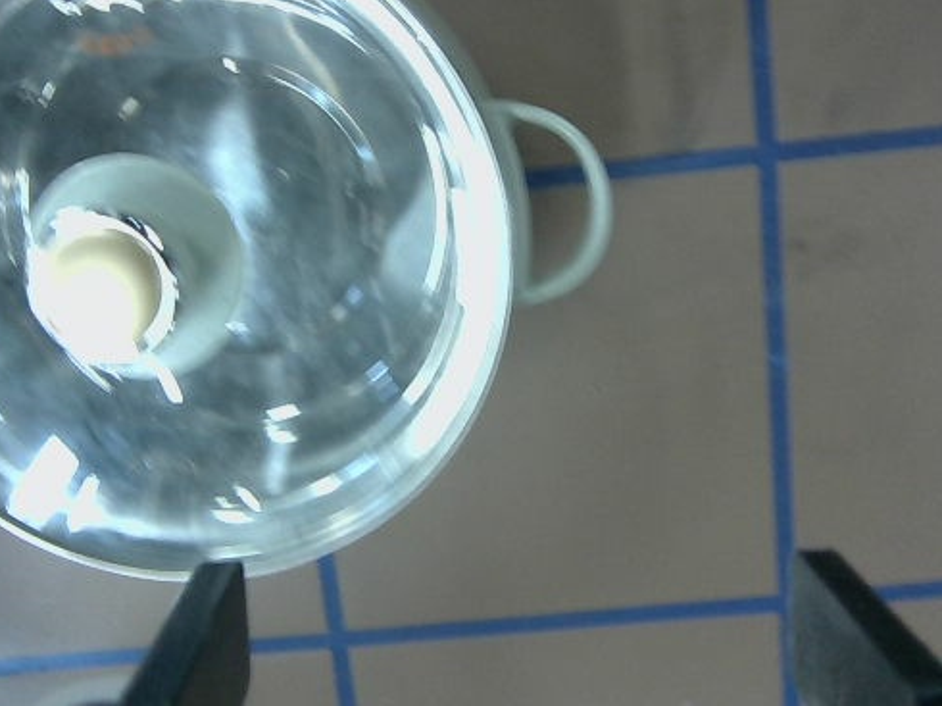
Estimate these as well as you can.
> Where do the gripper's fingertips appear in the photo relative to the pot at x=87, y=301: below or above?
Below.
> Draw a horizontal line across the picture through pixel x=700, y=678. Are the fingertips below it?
No.
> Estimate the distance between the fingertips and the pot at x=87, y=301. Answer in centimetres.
17.6cm.
